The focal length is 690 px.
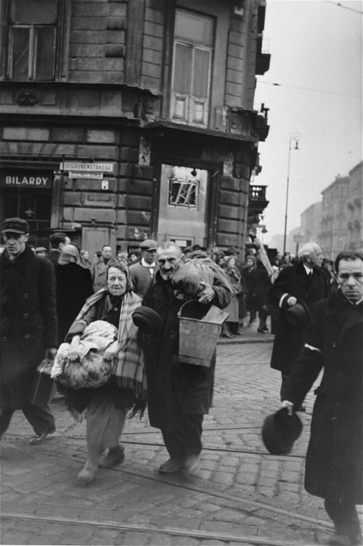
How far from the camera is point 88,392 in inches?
214

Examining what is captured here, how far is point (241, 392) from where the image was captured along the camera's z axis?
30.5ft

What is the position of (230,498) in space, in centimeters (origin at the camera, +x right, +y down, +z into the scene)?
(37, 167, 508)

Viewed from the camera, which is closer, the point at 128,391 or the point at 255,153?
the point at 128,391

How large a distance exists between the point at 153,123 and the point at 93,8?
3.32 m

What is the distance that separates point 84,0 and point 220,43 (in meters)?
3.89

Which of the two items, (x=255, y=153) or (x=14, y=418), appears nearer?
(x=14, y=418)

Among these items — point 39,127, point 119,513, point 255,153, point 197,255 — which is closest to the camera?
point 119,513

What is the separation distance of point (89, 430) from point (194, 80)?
50.1 ft

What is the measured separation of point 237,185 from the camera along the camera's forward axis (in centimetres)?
1962

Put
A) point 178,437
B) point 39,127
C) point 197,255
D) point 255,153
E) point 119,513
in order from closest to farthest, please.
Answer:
point 119,513, point 178,437, point 197,255, point 39,127, point 255,153

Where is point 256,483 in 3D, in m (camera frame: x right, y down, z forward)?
(0.60, 1.69, 5.50)

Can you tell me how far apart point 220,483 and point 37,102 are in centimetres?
1430

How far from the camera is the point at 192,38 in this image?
1895 centimetres

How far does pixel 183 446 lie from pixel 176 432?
125 millimetres

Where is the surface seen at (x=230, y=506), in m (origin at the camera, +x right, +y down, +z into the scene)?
(0.35, 1.67, 4.91)

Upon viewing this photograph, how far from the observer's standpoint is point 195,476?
5629 mm

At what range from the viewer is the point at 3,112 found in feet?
56.8

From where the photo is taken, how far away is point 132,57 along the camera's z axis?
1773 centimetres

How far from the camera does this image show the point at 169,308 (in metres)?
5.58

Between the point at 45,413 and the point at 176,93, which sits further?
the point at 176,93

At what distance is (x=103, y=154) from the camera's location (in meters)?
17.6

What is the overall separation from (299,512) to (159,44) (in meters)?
15.5
